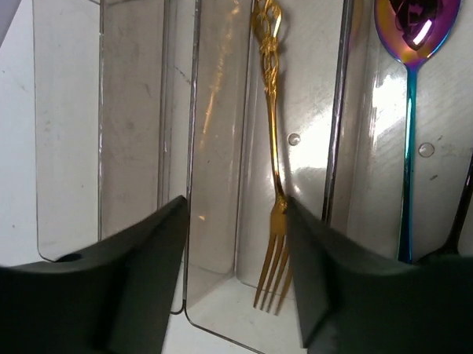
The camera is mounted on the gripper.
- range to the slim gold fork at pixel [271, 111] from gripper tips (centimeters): 8
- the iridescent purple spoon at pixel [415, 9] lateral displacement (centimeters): 9 to the right
